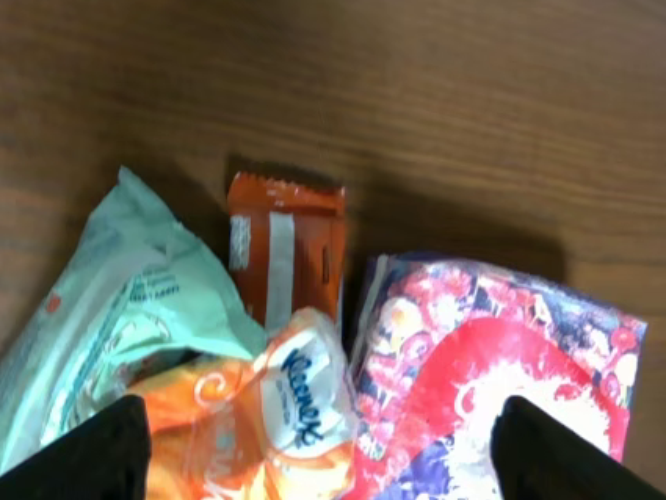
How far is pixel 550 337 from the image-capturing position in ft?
0.645

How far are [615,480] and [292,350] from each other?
98 millimetres

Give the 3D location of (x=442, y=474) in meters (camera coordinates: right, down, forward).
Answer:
(0.038, 0.077, 0.176)

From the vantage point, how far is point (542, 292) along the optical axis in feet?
0.652

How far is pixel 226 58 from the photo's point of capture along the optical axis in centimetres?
19.7

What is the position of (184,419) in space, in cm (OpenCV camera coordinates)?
(-4.6, 5.3, 15.8)

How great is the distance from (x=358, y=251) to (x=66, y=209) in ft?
0.383

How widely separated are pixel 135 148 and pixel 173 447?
10.5 cm

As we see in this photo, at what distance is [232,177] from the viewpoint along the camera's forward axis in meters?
0.201

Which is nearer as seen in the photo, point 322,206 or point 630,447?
point 322,206

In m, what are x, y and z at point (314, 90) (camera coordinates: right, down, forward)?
(-0.008, -0.067, 0.213)

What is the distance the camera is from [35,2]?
17.0cm

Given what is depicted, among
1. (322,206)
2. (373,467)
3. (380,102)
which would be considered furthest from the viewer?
(380,102)

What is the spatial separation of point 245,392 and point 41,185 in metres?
0.101

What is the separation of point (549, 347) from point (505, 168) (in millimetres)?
99

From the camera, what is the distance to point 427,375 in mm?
175

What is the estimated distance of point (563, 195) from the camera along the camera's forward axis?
0.273m

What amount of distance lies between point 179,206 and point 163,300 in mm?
59

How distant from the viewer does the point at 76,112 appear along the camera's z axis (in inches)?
6.95

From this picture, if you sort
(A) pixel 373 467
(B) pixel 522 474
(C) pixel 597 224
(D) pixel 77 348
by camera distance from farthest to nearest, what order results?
1. (C) pixel 597 224
2. (A) pixel 373 467
3. (D) pixel 77 348
4. (B) pixel 522 474

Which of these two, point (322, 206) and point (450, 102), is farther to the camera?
point (450, 102)

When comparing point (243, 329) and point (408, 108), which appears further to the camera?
point (408, 108)

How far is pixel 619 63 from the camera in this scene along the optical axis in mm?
287
